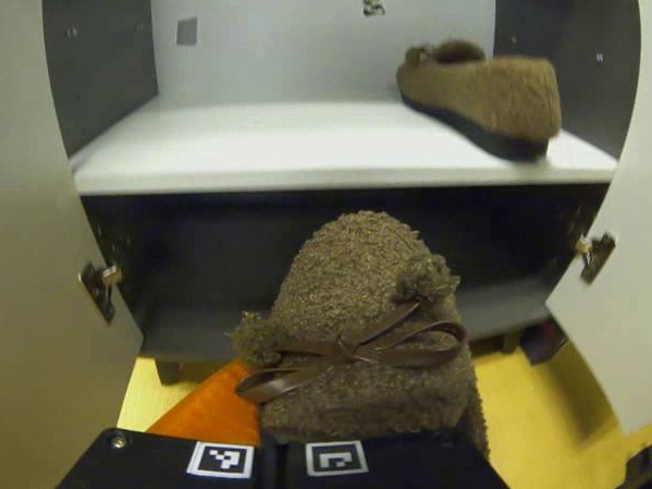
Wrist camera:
Prompt: Estimate the distance that separates the spot at (x=512, y=413) and the spot at (x=245, y=113). Give it in millimetres.
Response: 524

Prompt: Quick one: the spot at (x=4, y=211) or the spot at (x=189, y=346), which is farther out from the camera?
Response: spot at (x=189, y=346)

Prompt: Calculate the distance from the spot at (x=450, y=76) to the spot at (x=238, y=274). Give it in millimetres.
Response: 320

Prompt: What's the camera depth reading for the spot at (x=450, y=76)? Give it in millimetres.
Response: 241

Prompt: Find the depth of the spot at (x=238, y=274). Give it in millimetres.
Response: 394

Prompt: distance the spot at (x=4, y=211) and the spot at (x=246, y=27)
Give it in millimetres.
Response: 389

